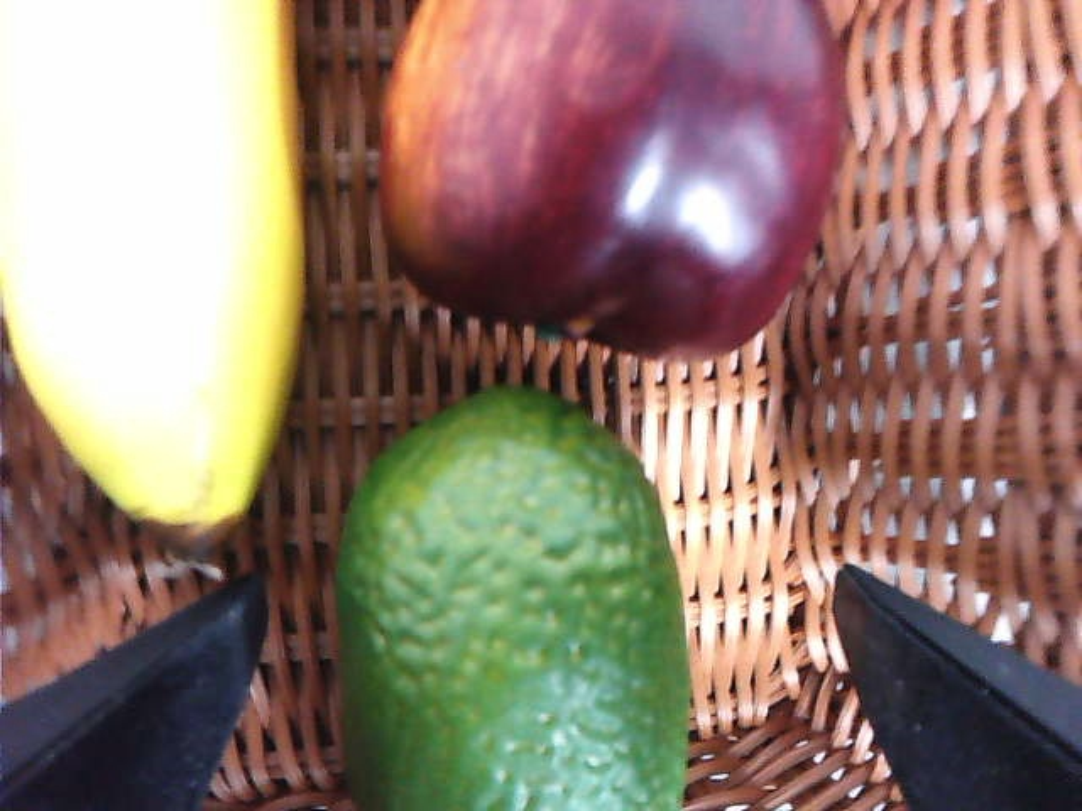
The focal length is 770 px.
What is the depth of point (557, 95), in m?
0.09
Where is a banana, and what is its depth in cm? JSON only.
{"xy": [153, 235], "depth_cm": 10.2}
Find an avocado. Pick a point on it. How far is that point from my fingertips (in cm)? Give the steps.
Where the fingertips would meet: pixel (559, 590), depth ≈ 12.3 cm
Avocado: pixel (513, 642), depth ≈ 10.1 cm
Ahead = object depth − fingertip depth = 10.1 − 12.3 = -2.2 cm
Right of the fingertips ≈ -0.6 cm
Down from the fingertips ≈ 0.1 cm
Total distance = √(ahead² + right² + down²) = √((-2.2)² + (-0.6)² + 0.1²) = 2.3 cm
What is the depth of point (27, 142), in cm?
10.0
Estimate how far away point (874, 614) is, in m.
0.11
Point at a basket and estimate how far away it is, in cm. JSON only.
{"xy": [891, 431], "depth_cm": 13.6}
